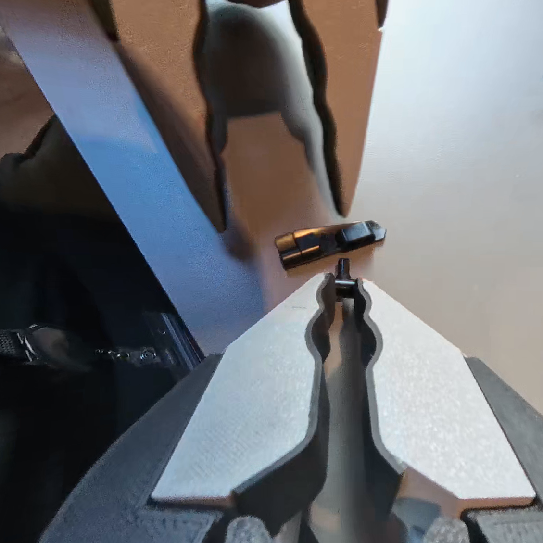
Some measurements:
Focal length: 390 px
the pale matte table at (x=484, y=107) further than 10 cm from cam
Yes
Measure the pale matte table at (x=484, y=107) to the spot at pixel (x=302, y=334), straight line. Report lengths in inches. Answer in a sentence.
The spot at pixel (x=302, y=334) lies at a distance from the pale matte table at (x=484, y=107) of about 6.3 in.
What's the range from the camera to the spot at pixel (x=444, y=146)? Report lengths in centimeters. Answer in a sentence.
From where the picture was taken, the spot at pixel (x=444, y=146) is about 17.9 cm away.
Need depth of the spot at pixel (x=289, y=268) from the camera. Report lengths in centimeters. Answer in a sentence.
Relative to the camera, the spot at pixel (x=289, y=268) sits at a depth of 16.4 cm.
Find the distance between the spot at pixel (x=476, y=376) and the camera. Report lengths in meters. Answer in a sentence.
The estimated depth of the spot at pixel (x=476, y=376) from the camera is 0.079 m.
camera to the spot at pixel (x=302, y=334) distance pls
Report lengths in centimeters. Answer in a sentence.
The spot at pixel (x=302, y=334) has a depth from the camera of 10.2 cm.
